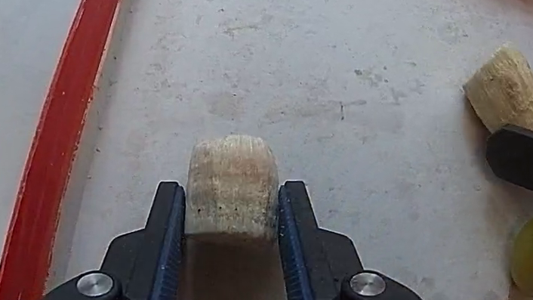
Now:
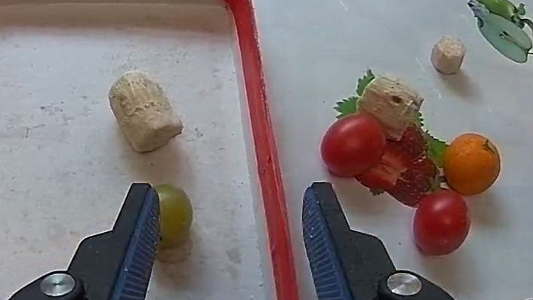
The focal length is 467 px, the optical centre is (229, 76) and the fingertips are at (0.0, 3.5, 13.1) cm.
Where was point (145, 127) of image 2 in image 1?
out of view
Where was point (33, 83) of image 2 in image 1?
[333, 29]
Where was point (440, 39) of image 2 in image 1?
out of view
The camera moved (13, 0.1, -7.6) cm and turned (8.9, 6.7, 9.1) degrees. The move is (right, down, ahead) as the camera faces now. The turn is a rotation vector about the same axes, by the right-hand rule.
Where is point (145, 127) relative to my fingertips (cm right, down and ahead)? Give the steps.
Same point in image 1: out of view, so can't triangulate
Depth ≈ 21.6 cm
Right of the camera = (x - centre x) * depth / focal length = (145 - 229) * 21.6 / 467 = -3.9 cm
Down from the camera = (y - centre y) * depth / focal length = (127 - 76) * 21.6 / 467 = 2.4 cm
Offset = (right, down, depth) - fingertips = (-3.9, 2.4, 21.6) - (0.0, 3.5, 13.1) = (-3.9, -1.1, 8.5) cm
Would closing now pinch that exact spot? no
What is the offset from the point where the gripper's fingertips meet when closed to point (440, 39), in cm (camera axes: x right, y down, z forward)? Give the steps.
Same point in image 1: out of view, so can't triangulate
Depth ≈ 30.1 cm
Right of the camera ≈ 14.7 cm
Down from the camera ≈ -2.5 cm
Offset = (right, down, depth) - fingertips = (14.7, -2.5, 30.1) - (0.0, 3.5, 13.1) = (14.7, -6.0, 17.0) cm
Would closing now pinch that exact spot? no
